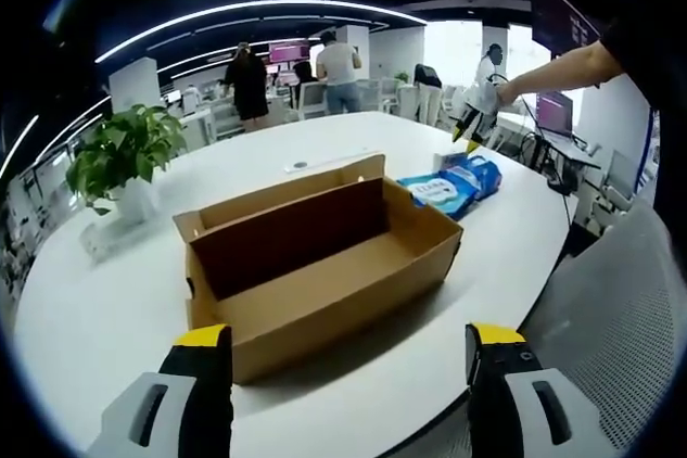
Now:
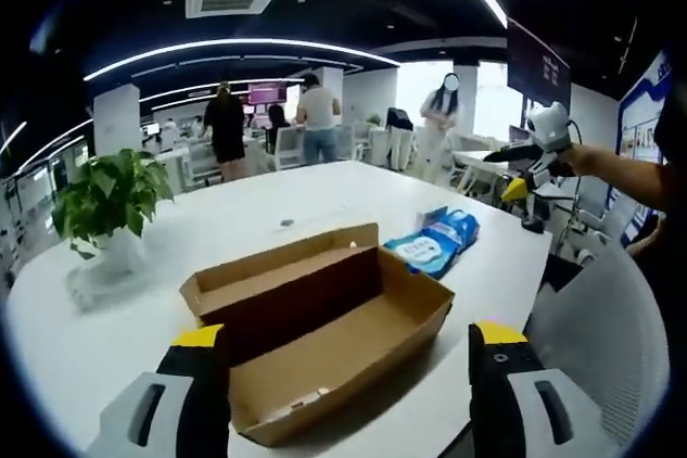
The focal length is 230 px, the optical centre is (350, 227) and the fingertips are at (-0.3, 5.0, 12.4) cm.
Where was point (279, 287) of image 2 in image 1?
[273, 212]
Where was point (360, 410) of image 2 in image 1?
[351, 352]
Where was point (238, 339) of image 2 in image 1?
[232, 267]
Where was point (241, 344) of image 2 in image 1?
[235, 274]
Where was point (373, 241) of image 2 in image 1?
[379, 172]
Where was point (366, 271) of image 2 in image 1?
[371, 206]
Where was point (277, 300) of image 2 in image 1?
[273, 228]
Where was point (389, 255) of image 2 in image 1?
[394, 187]
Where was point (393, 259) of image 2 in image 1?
[398, 191]
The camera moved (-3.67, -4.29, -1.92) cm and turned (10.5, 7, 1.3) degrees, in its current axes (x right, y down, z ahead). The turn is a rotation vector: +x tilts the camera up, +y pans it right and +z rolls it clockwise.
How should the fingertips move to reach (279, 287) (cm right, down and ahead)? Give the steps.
Match in image 1: (273, 212)
Lens distortion: small
Corrected for the turn = (273, 212) rotated by (-10.5, -7, -1.3) degrees = (240, 257)
Shift in x = 240 - 279 = -39 px
Pixels from centre = 240 - 350 = -110 px
Depth = (focal length × move right - pixels from centre × move ahead) / shift = (230 × (-3.67) - (-110) × (-1.92)) / (-39) = (-844.1 - 211.2) / (-39) = -1055.3 / (-39) = 27.1 cm
Right of the camera ≈ -8.9 cm
Down from the camera ≈ 7.5 cm
From the fingertips = (right, down, depth) - fingertips = (-8.9, 7.5, 27.1) - (-0.3, 5.0, 12.4) = (-8.6, 2.5, 14.7) cm
Between the fingers? no
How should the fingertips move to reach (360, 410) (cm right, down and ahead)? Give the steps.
Match in image 1: (351, 352)
Lens distortion: too large to triangulate
Estimated depth ≈ 20.8 cm
Right of the camera ≈ 1.2 cm
Down from the camera ≈ 21.8 cm
From the fingertips = (right, down, depth) - fingertips = (1.2, 21.8, 20.8) - (-0.3, 5.0, 12.4) = (1.5, 16.8, 8.4) cm
Between the fingers? no
